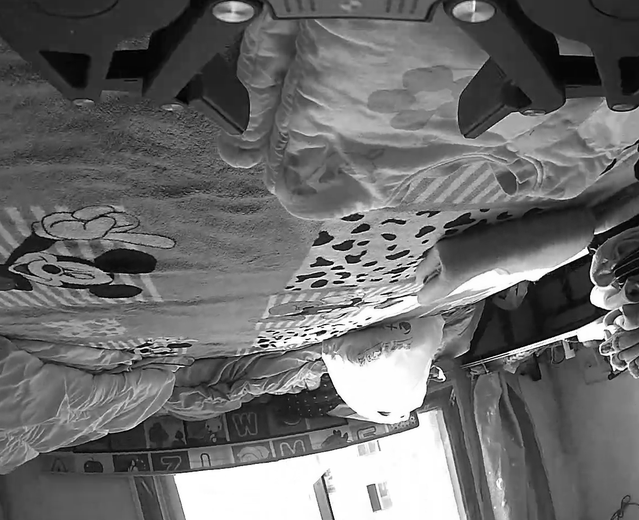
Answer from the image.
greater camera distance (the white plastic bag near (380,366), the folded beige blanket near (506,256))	The white plastic bag
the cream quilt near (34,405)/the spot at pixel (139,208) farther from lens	The cream quilt near (34,405)
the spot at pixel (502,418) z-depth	70.8 inches
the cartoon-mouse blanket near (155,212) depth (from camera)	12.5 inches
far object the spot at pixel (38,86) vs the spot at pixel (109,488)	The spot at pixel (109,488)
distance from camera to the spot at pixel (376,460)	71.4 inches
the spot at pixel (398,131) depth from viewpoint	6.7 inches
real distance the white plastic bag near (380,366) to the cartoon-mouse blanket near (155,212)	39.1 inches
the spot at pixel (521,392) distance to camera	76.2 inches
